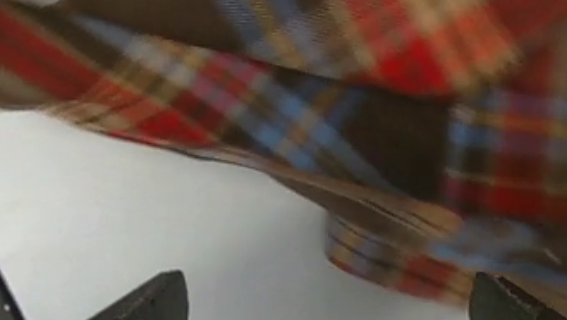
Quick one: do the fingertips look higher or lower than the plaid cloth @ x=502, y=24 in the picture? lower
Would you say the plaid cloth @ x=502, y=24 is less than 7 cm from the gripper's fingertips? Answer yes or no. no
